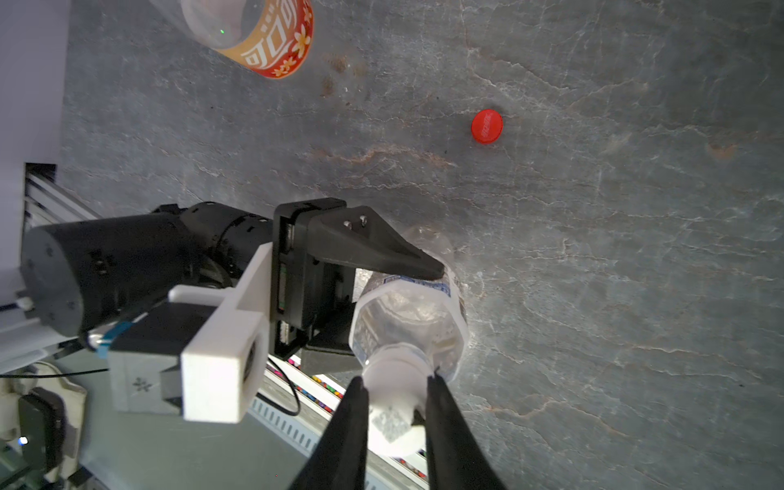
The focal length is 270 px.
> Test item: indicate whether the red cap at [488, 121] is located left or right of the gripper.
Right.
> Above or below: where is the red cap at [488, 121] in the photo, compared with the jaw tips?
Above.
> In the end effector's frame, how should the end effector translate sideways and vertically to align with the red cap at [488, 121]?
Right by 3.4 inches, up by 2.5 inches.
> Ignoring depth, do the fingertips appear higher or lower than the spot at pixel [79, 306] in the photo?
Lower.
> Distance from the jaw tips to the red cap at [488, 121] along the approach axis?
Around 8.6 inches.
